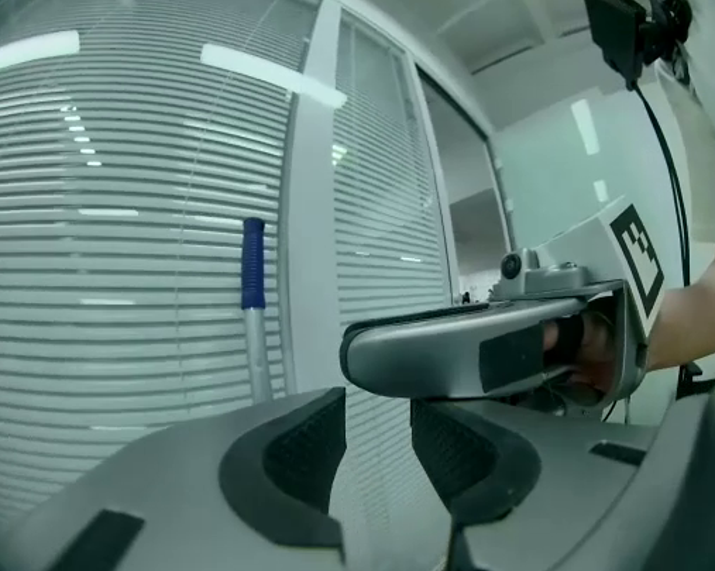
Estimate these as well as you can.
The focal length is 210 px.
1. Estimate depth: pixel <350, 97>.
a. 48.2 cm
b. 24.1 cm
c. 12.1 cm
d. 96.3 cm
a
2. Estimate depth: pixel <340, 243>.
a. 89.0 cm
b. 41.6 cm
b
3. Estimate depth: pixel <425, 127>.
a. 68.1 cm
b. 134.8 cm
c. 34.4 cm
a
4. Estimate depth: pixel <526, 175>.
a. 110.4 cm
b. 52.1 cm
a
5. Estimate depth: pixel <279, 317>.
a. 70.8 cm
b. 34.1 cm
b
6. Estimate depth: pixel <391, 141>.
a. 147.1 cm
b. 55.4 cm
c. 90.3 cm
b
